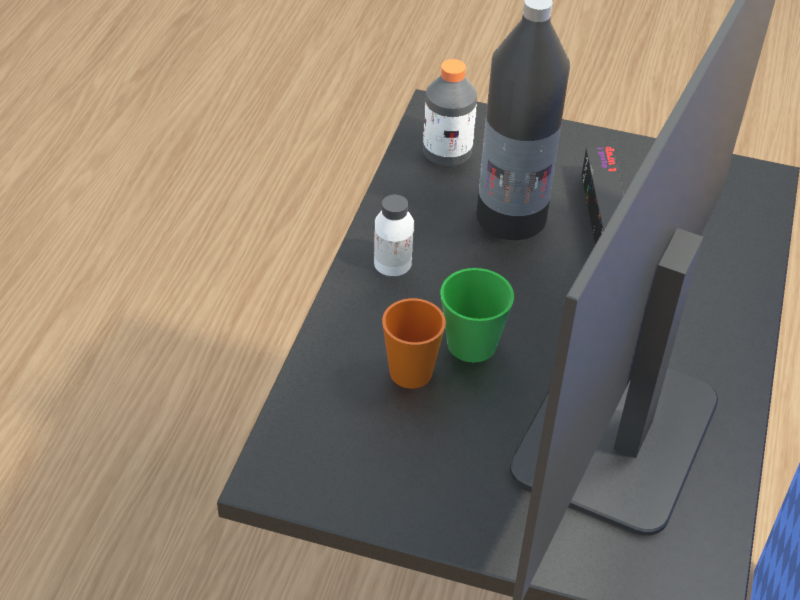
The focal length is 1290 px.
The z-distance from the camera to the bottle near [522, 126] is 1.46 m.
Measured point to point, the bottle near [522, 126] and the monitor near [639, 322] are 0.35 m apart.
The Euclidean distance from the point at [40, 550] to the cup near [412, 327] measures 1.20 m.
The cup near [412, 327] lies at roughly 1.41 m from the camera.
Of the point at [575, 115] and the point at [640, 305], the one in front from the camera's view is the point at [640, 305].
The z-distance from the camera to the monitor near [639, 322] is 1.19 m.
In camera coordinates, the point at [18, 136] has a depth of 3.13 m.
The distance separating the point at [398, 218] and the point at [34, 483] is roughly 1.25 m.
